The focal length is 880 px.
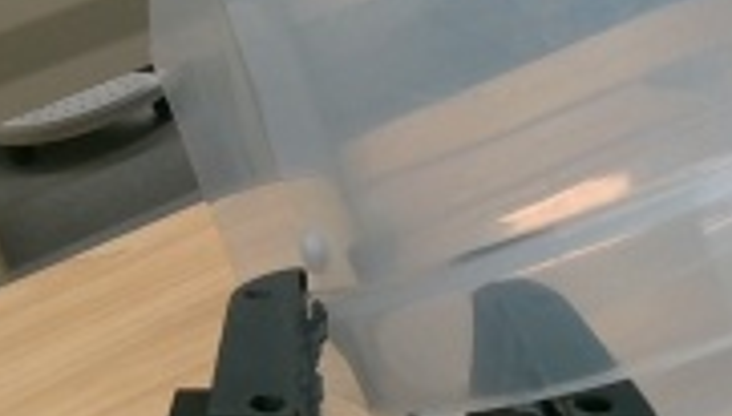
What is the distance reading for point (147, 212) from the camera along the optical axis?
168.4 centimetres

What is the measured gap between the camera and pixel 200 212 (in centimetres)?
50.3

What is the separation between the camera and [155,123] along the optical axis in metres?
1.991

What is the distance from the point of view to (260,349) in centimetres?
9.0

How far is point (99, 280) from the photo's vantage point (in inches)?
18.23

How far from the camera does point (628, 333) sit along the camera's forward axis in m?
0.086

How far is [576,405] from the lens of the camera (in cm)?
8.2

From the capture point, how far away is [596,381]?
84 millimetres
